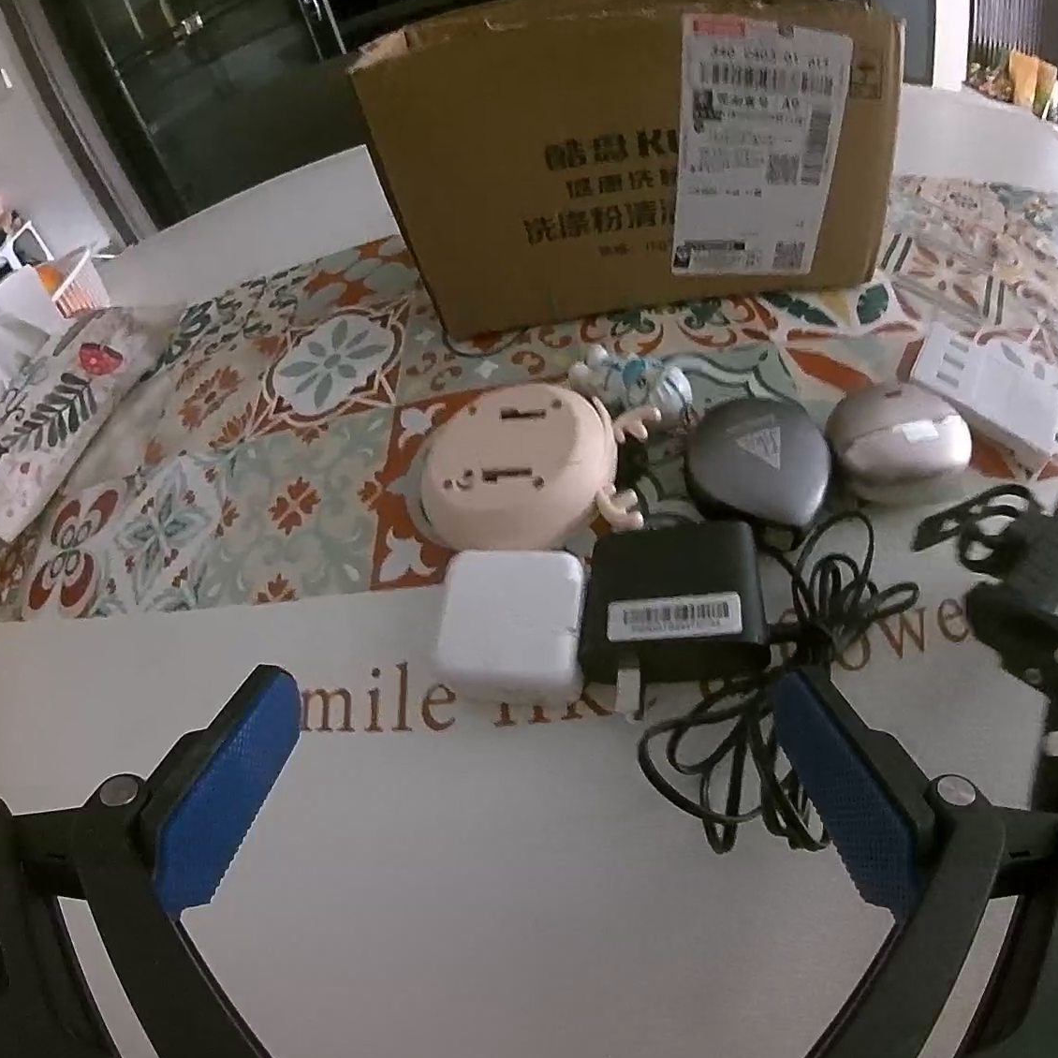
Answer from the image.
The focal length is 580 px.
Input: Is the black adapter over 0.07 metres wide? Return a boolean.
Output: false
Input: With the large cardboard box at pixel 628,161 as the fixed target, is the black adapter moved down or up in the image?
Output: up
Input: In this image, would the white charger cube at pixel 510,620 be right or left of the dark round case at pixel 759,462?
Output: left
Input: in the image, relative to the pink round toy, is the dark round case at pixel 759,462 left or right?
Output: right
